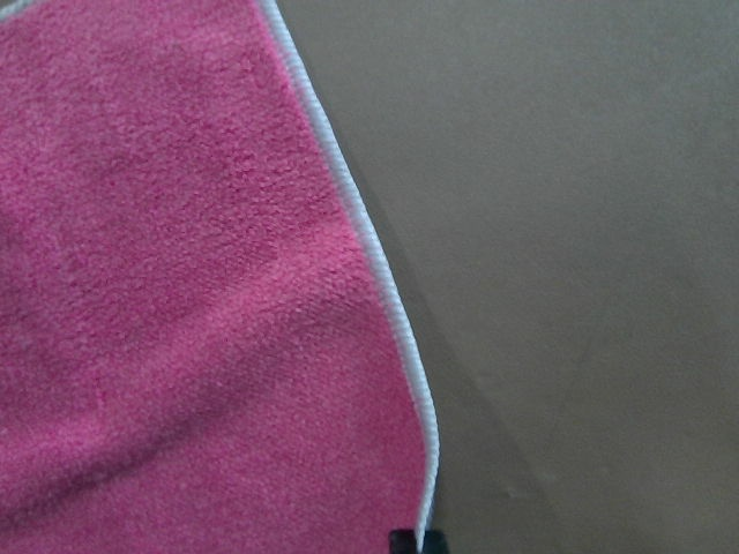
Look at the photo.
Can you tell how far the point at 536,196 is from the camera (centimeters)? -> Roughly 17.0cm.
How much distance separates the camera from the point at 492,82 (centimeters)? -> Roughly 17.4cm.
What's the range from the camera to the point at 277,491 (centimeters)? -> Roughly 17.6cm.
